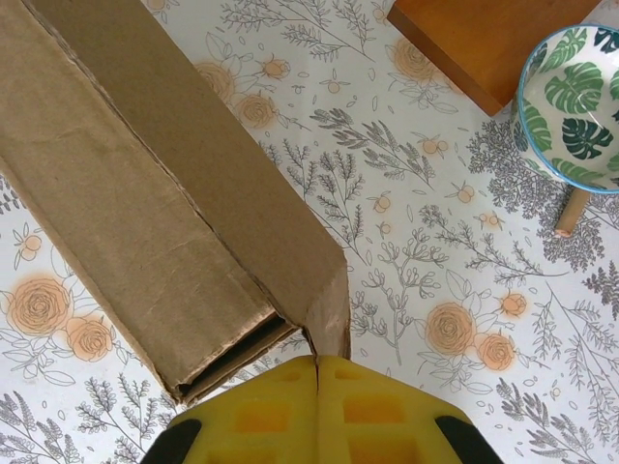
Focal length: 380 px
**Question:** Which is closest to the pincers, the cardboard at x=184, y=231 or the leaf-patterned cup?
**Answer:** The cardboard

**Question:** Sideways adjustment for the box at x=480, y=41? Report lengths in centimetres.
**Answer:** 13.4 centimetres to the right

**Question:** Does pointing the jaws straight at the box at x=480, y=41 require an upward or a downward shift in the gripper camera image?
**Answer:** Up

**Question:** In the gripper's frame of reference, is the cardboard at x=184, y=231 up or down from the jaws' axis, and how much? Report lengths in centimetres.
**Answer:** 2.7 centimetres up

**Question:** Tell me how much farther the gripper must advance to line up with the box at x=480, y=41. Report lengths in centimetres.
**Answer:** Approximately 26.3 centimetres

